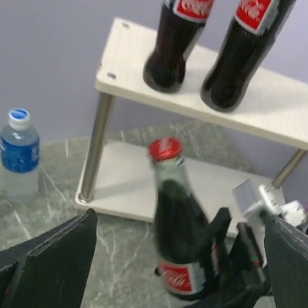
tool tip to the dark red-capped cola bottle at (178, 240) = 15.7 cm.
